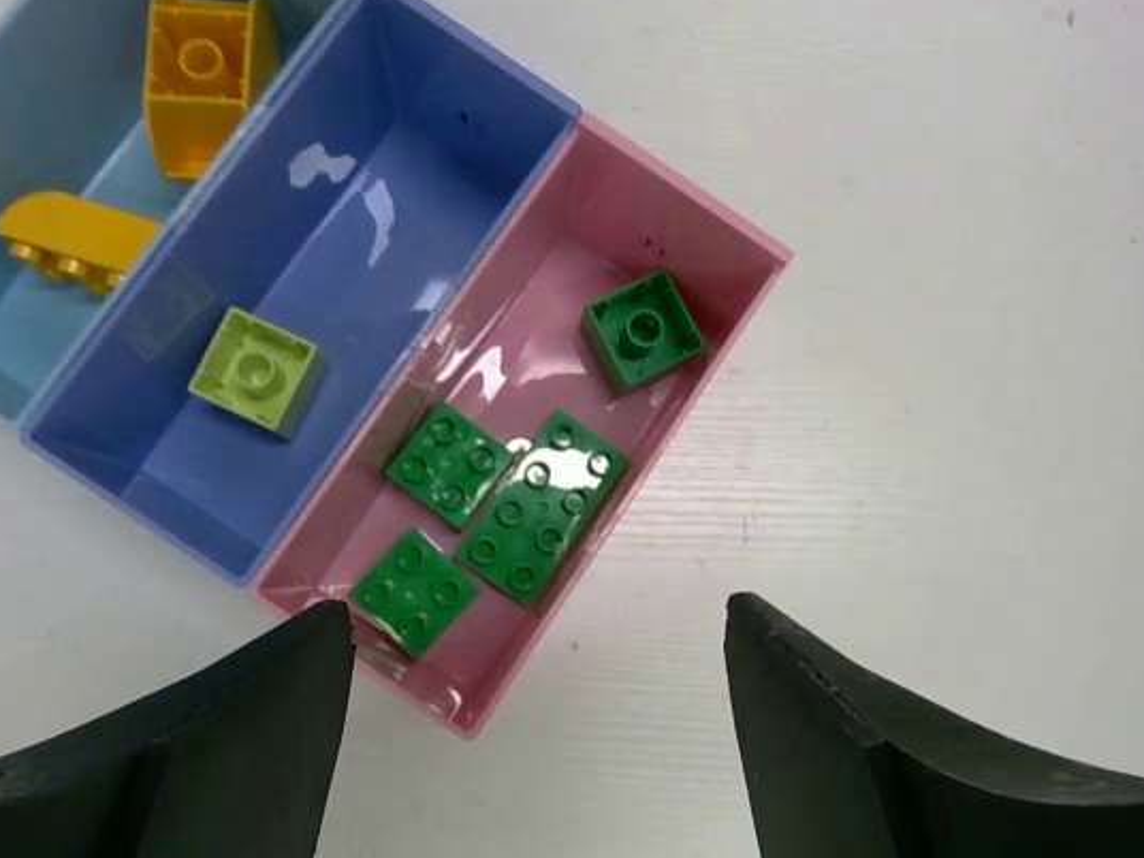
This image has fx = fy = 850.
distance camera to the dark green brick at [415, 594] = 277 mm.
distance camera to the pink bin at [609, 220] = 283 mm.
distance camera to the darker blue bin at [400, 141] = 310 mm.
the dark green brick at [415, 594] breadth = 31 mm.
